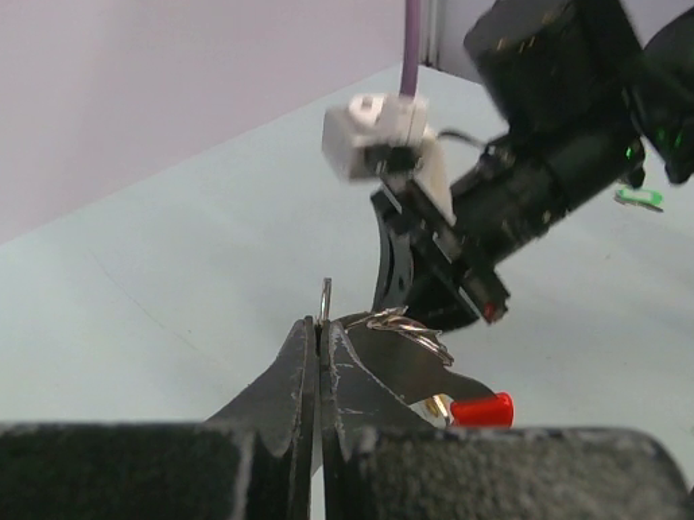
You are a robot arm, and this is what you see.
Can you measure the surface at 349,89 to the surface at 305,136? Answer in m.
My estimate is 0.176 m.
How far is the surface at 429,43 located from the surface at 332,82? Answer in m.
About 0.248 m, straight-line.
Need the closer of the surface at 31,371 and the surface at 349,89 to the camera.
The surface at 31,371 sits closer.
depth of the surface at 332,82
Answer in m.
It's about 0.915 m away.
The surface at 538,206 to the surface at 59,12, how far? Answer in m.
roughly 0.570 m
